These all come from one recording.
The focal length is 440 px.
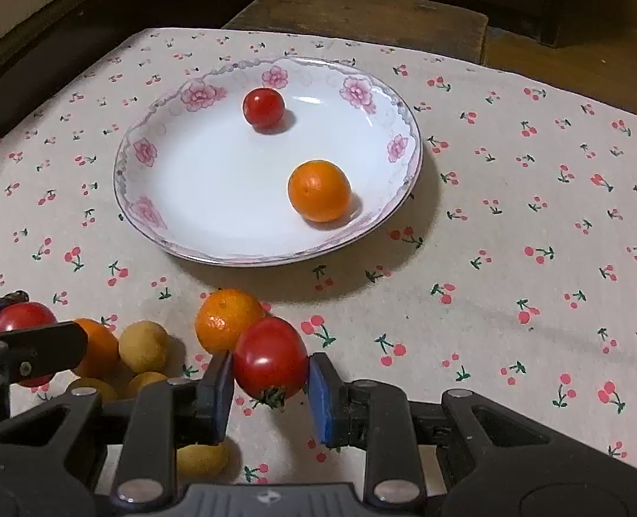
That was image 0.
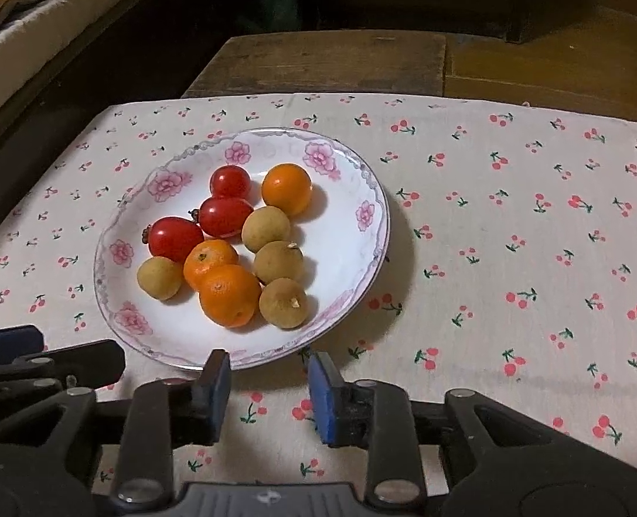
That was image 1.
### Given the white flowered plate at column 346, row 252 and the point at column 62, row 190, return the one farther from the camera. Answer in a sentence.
The point at column 62, row 190 is farther.

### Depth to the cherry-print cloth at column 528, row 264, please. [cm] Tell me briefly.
Somewhere near 24.4 cm.

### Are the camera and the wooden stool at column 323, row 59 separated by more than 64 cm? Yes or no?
No.

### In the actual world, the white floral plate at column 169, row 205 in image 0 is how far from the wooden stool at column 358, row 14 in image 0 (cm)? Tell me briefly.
Best guess: 32.4 cm.

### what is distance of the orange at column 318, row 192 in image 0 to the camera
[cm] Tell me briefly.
22.3 cm from the camera.

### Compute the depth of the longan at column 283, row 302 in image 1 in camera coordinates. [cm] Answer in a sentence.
The camera is 22.2 cm from the longan at column 283, row 302 in image 1.

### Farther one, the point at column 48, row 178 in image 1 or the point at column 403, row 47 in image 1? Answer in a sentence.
The point at column 403, row 47 in image 1 lies farther out.

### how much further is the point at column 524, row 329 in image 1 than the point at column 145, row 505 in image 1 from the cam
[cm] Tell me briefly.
Just about 17.0 cm.

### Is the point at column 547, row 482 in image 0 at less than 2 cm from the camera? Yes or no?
No.

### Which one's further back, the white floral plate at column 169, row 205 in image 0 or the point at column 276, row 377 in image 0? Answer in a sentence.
The white floral plate at column 169, row 205 in image 0 is further away.

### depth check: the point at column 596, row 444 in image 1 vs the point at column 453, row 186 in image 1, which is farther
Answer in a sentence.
The point at column 453, row 186 in image 1 sits farther back.

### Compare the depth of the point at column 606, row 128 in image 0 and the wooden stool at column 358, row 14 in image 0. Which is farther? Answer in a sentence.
That's the wooden stool at column 358, row 14 in image 0.

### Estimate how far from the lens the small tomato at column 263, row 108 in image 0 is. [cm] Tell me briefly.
Approximately 27.8 cm.

